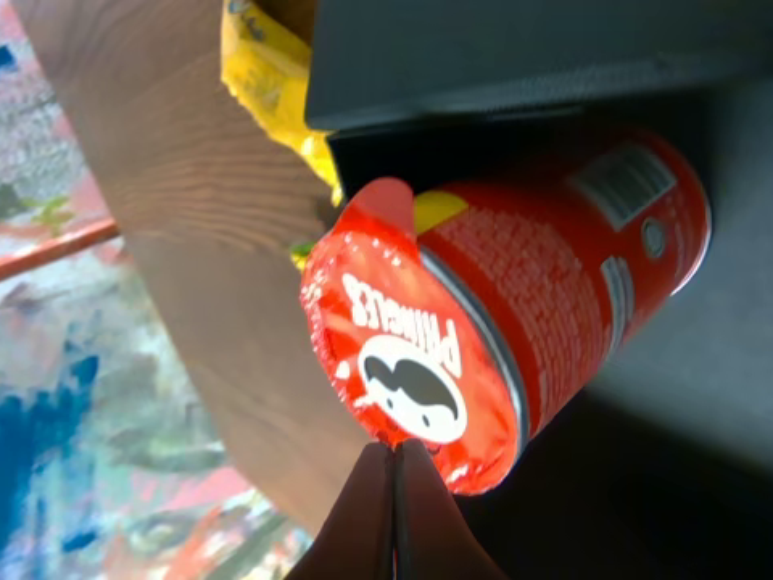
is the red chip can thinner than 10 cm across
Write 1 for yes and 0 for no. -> 1
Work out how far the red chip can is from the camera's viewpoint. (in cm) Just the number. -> 9.8
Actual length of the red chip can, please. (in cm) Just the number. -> 10.9
